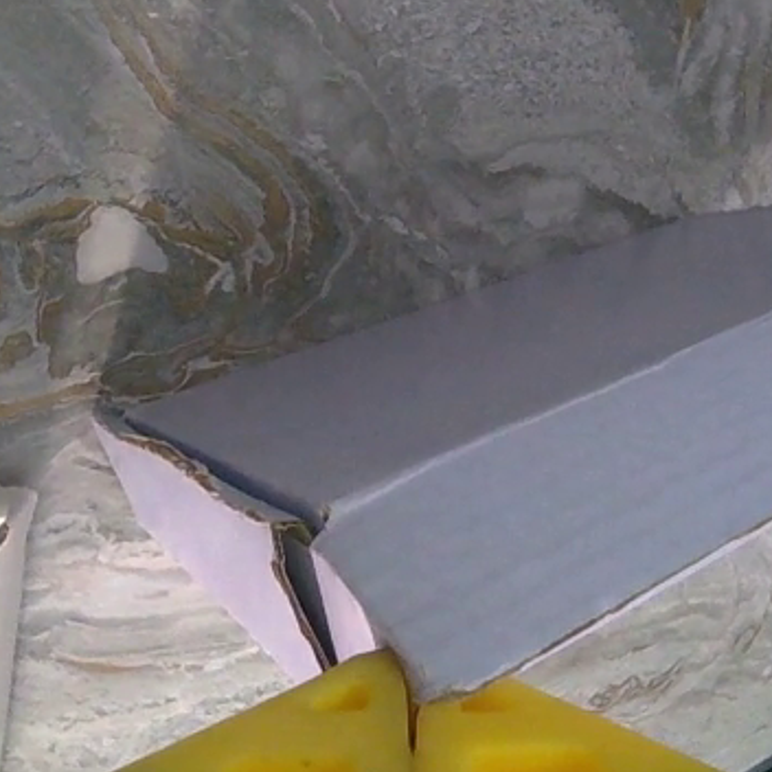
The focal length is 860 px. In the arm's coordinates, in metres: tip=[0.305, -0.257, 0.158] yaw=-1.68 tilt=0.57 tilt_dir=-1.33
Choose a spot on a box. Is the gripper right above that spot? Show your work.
Box: at (450, 485)
Where the gripper would land: (139, 431)
Error right in the picture ~ 0.013 m
Error up in the picture ~ 0.019 m (as if seen from straight overhead; perspective puts the point's pixel below the landing spot)
Picture right, in the arm's axes = (cos(yaw), sin(yaw)) = (cos(-1.68), sin(-1.68)) = (-0.109, -0.994)
Picture up, in the arm's axes = (-sin(yaw), cos(yaw)) = (0.994, -0.109)
Move = error right * picture right + error up * picture up = 0.013 * (-0.109, -0.994) + 0.019 * (0.994, -0.109) = (0.017, -0.015) m
New position = tip + move = (0.305, -0.257) + (0.017, -0.015) = (0.322, -0.272) m
Distance to move = sqrt(0.017**2 + (-0.015)**2) = 0.023 m
Lined up (within 0.02 m)? 0.023 >= 0.02, so no
